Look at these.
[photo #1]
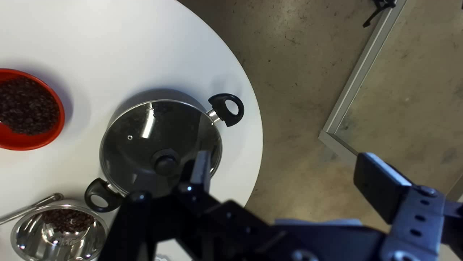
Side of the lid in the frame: left.
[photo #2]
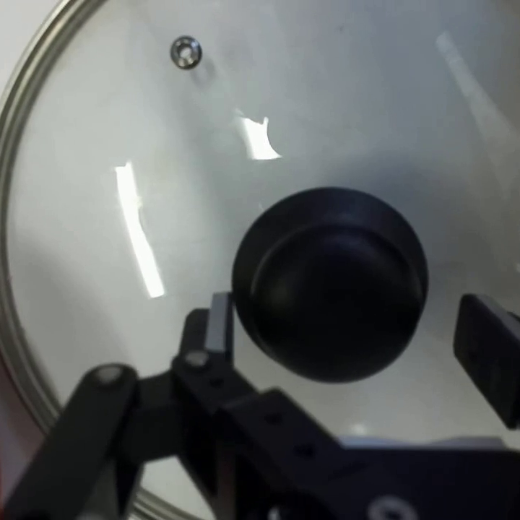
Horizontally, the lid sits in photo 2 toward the right.
